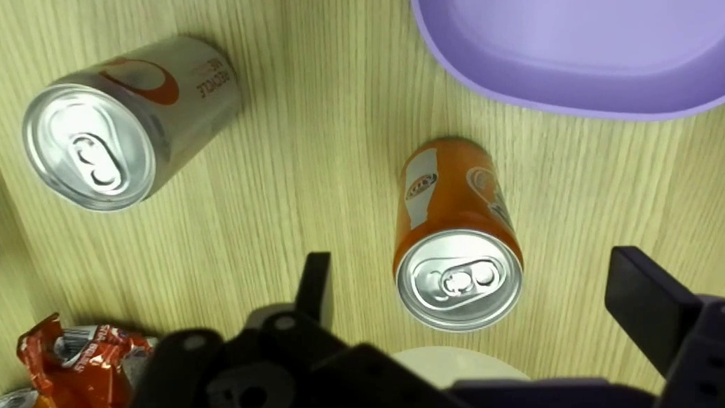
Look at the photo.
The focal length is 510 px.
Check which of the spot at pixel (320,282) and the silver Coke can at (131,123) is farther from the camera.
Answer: Comparing the spot at pixel (320,282) with the silver Coke can at (131,123), the object at greater depth is the silver Coke can at (131,123).
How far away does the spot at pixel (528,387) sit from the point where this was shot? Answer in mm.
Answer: The spot at pixel (528,387) lies at roughly 90 millimeters from the camera.
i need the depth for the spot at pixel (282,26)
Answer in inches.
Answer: The camera is separated from the spot at pixel (282,26) by 11 inches.
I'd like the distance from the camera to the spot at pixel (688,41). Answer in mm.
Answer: The distance between the lens and the spot at pixel (688,41) is 258 millimeters.
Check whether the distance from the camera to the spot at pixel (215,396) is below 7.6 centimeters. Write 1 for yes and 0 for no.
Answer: 0
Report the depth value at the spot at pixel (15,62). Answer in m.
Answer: The spot at pixel (15,62) appears at a camera distance of 0.30 meters.
